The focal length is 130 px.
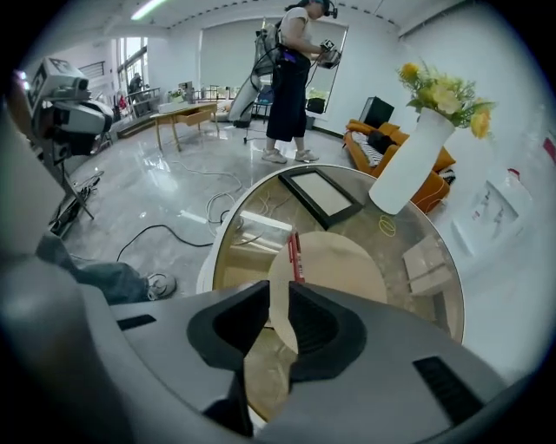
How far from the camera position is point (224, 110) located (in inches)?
89.81

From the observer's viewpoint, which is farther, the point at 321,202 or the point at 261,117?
the point at 261,117

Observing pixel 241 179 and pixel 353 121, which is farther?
pixel 353 121

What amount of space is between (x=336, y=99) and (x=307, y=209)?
3.283m

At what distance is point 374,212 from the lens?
25.6 centimetres

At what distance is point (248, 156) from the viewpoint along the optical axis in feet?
4.223

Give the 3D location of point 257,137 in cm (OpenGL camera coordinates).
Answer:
(-32.2, 115.8, -173.8)

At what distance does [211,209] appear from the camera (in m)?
0.767

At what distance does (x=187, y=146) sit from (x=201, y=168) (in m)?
0.713

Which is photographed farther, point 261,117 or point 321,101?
point 261,117

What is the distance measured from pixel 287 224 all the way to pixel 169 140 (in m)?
2.424

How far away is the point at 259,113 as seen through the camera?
2.684 m

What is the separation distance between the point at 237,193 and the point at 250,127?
194.7 cm

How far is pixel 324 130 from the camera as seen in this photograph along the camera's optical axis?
2.610m

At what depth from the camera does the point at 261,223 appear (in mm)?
202

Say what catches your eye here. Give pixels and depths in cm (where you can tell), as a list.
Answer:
- orange sofa (355, 127): 155.2 cm
- red pen (297, 256)
- round tan mat (334, 269)
- pale box (433, 265)

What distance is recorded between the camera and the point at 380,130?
1.488 meters

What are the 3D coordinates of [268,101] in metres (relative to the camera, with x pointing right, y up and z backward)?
(-0.231, 2.447, -2.271)
